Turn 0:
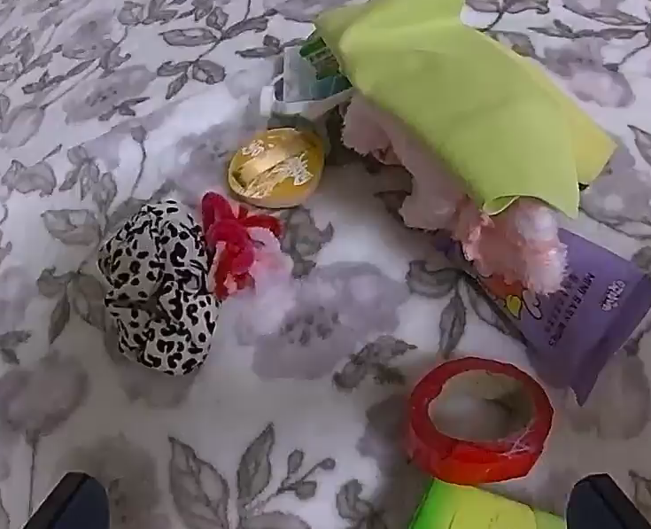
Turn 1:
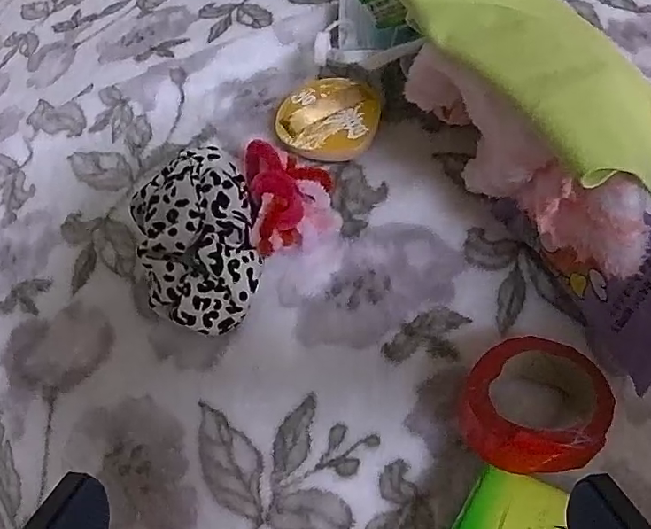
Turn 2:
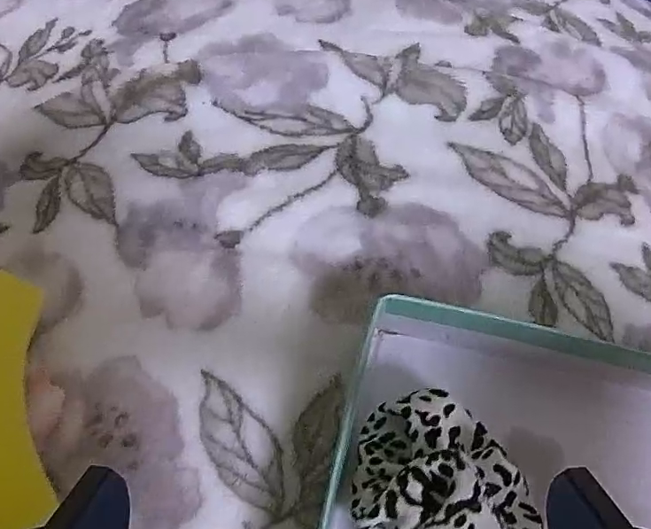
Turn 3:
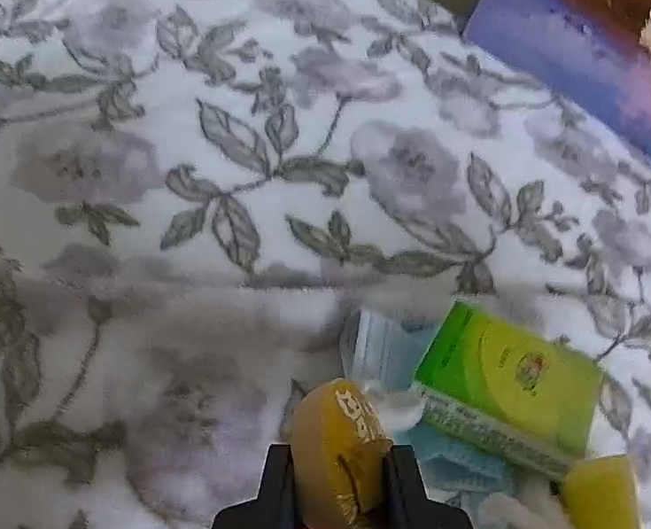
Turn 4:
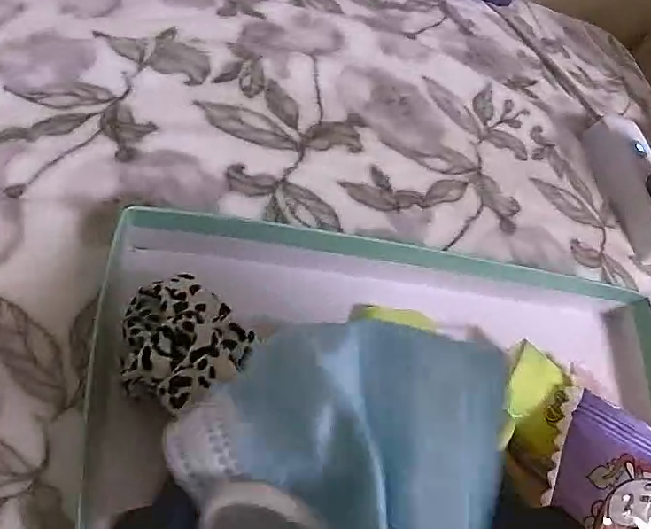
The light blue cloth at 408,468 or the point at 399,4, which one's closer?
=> Should be the light blue cloth at 408,468.
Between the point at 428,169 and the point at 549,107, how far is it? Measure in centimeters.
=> That's roughly 15.6 cm.
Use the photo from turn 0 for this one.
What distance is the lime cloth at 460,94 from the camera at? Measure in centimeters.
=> Its depth is about 18.3 cm.
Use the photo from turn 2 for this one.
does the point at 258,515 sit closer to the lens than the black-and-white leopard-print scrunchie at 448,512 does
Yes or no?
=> no
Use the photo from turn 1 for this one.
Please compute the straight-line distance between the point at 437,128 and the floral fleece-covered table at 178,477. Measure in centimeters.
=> About 20.4 cm, straight-line.
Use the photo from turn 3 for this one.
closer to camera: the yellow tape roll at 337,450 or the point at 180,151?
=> It looks like the yellow tape roll at 337,450 is nearer.
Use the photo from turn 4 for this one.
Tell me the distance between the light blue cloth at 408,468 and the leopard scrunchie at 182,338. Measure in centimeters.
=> Roughly 11.1 cm in a straight line.
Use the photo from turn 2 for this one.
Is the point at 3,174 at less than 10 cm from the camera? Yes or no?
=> no
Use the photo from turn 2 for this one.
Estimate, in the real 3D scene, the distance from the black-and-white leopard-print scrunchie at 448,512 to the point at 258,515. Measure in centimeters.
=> Close to 7.2 cm.
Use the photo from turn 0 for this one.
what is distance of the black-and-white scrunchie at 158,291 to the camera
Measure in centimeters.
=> Its depth is about 23.5 cm.
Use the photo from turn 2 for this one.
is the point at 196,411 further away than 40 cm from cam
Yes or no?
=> no
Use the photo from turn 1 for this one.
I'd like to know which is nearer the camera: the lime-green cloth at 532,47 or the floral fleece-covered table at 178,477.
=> The lime-green cloth, by the look of it.
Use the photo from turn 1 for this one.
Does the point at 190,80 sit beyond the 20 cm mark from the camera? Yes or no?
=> yes
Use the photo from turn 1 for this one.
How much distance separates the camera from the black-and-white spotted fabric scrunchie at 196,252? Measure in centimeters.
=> Depth: 21.9 cm.
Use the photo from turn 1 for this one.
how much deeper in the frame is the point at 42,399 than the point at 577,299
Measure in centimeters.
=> Depth difference is 3.3 cm.
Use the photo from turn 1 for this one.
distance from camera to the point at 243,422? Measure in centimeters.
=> Estimated at 21.4 cm.
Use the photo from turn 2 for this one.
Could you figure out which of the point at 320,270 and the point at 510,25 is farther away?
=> Probably the point at 510,25.
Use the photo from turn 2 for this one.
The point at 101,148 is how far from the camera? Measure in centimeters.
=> 23.3 cm.
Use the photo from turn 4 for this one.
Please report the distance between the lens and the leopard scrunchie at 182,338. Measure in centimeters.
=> Roughly 18.4 cm from the viewpoint.
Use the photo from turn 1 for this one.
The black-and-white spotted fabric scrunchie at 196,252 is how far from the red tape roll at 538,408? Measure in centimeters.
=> Estimated: 15.0 cm.
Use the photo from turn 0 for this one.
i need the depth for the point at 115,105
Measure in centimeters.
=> That's 37.0 cm.
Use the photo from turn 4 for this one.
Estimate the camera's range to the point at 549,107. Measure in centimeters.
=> Approximately 39.5 cm.
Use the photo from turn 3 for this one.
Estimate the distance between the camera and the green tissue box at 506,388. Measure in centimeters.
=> Maybe 17.1 cm.
